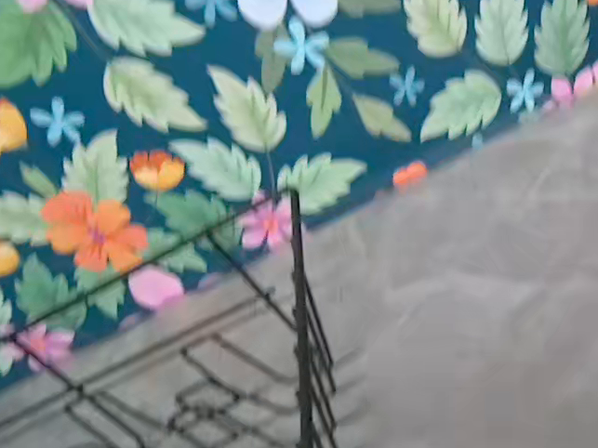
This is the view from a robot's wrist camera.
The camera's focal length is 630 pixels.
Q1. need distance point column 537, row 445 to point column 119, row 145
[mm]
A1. 403 mm

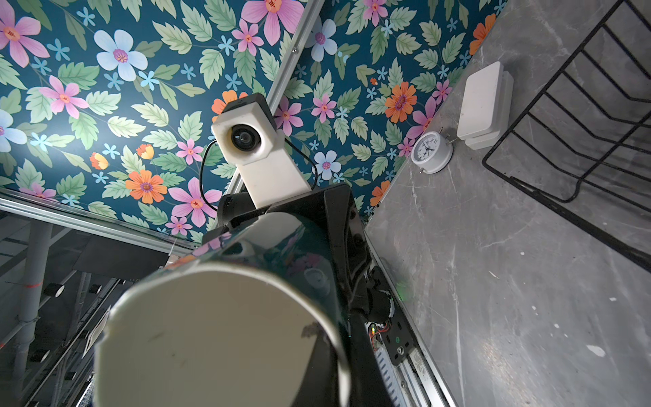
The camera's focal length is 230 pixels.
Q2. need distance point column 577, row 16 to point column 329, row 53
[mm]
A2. 473 mm

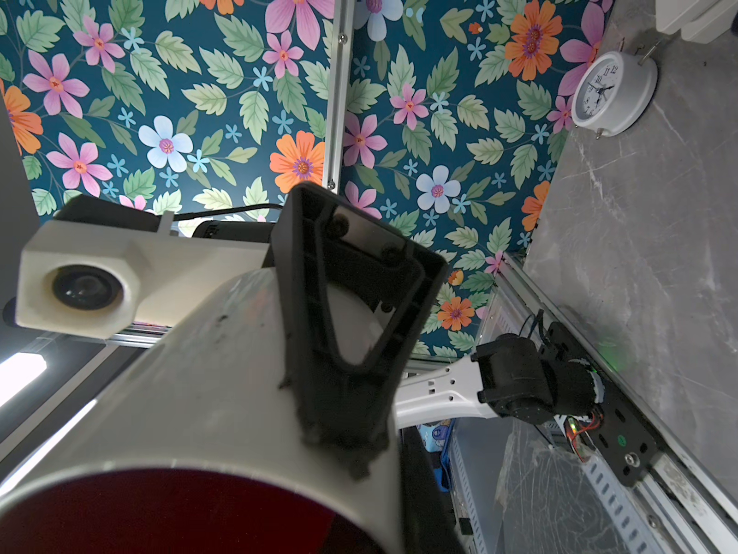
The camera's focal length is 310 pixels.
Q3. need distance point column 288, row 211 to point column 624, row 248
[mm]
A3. 429 mm

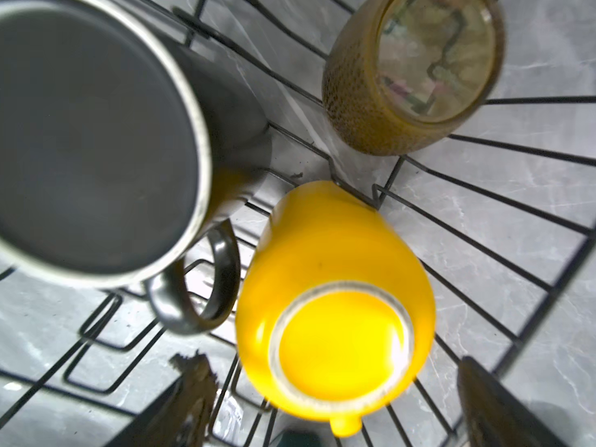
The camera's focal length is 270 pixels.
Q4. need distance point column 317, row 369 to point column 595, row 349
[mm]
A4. 311 mm

